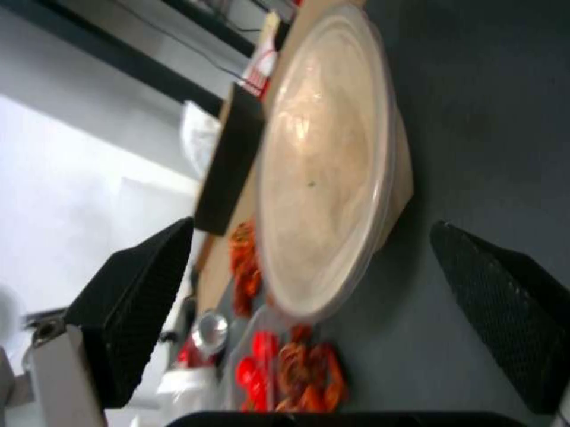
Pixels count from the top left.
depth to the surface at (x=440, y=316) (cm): 17
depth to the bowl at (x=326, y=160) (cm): 26
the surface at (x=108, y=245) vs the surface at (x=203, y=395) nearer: surface at (x=203, y=395)
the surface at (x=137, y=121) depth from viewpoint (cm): 67
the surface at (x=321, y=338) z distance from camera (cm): 27
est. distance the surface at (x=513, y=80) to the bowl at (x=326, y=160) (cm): 14
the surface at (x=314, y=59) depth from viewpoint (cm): 28
